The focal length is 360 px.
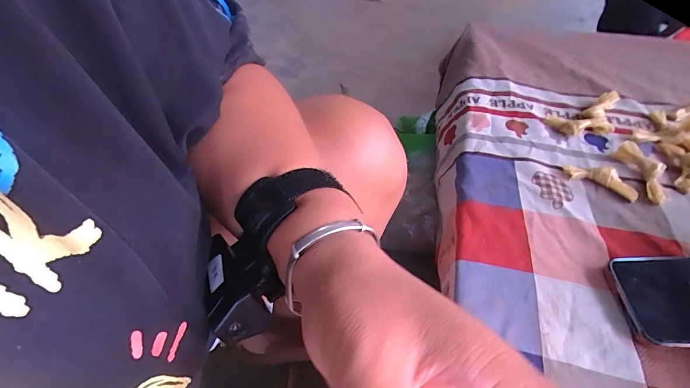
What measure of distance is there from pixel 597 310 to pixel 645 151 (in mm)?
249

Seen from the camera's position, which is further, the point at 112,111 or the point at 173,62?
the point at 173,62

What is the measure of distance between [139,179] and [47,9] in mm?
75

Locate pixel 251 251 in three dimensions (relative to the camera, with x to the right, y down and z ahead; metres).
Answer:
(-0.053, 0.033, 0.205)

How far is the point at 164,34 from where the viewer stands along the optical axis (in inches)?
7.09

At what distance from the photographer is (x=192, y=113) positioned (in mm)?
205

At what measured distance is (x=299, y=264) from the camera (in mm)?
173

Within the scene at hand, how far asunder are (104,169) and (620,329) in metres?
0.397

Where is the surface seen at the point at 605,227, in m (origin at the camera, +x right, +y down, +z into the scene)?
(0.275, 0.035, 0.381)

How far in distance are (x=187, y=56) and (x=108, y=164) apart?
0.071 meters

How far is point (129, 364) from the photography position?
0.559 ft

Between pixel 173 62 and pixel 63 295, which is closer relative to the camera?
pixel 63 295

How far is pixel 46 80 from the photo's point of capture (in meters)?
0.142

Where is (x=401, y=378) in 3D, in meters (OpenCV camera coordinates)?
(0.018, 0.058, 0.113)

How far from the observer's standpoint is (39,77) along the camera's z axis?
141mm

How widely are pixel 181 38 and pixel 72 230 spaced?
0.111m

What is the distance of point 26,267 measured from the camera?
0.475 ft

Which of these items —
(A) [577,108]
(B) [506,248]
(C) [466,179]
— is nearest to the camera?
(B) [506,248]

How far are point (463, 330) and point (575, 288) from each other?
274 mm

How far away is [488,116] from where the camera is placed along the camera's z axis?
0.509m

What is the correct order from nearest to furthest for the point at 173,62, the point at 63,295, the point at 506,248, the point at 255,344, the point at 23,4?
the point at 23,4, the point at 63,295, the point at 173,62, the point at 506,248, the point at 255,344

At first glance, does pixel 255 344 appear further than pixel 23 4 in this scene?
Yes

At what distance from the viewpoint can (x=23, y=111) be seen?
140mm
